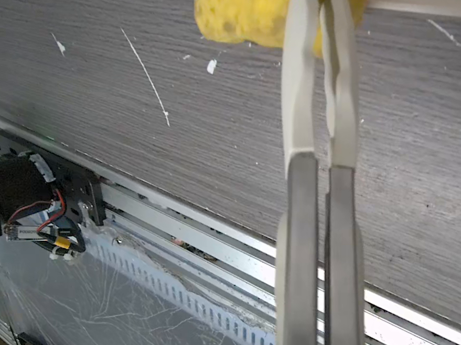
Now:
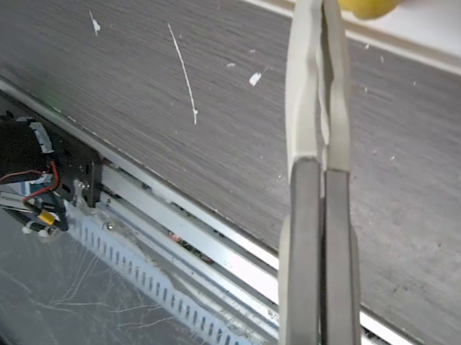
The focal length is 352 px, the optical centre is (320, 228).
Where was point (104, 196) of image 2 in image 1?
[109, 212]
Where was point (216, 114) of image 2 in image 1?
[185, 112]
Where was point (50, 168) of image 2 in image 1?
[56, 196]
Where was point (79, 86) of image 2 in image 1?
[62, 110]
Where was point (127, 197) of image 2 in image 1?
[128, 210]
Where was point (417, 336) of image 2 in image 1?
[422, 304]
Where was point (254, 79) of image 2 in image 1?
[211, 67]
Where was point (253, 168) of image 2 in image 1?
[230, 160]
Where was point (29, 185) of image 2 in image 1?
[46, 213]
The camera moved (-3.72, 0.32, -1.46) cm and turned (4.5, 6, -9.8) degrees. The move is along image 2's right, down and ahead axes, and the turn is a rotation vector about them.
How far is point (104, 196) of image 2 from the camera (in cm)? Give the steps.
In image 1: (109, 212)
Lens distortion: small
With the camera's turn undone = (109, 212) rotated by (-4.5, -6, 9.8) degrees = (61, 198)
Disparity in x = 61 − 104 = -43 px
Pixels from centre = 61 − 320 = -259 px
Depth = (focal length × move right − pixels from centre × move ahead) ÷ disparity = (352 × (-3.72) − (-259) × (-1.46)) ÷ (-43) = (-1309.44 − 378.14) ÷ (-43) = -1687.58 ÷ (-43) = 39.2 cm
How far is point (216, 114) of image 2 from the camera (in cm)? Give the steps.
In image 1: (185, 112)
Lens distortion: small, but non-square pixels can throw off triangulation
Estimated depth ≈ 29.6 cm
